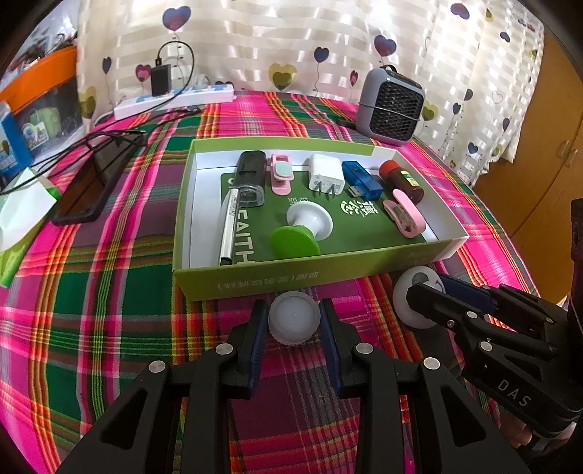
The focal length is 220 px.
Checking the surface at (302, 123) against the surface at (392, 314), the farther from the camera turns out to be the surface at (302, 123).
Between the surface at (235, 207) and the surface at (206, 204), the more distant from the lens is the surface at (206, 204).
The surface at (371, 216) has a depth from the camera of 0.201 meters.
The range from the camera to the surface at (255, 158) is 0.192 meters.
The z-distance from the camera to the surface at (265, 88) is 0.440 meters.
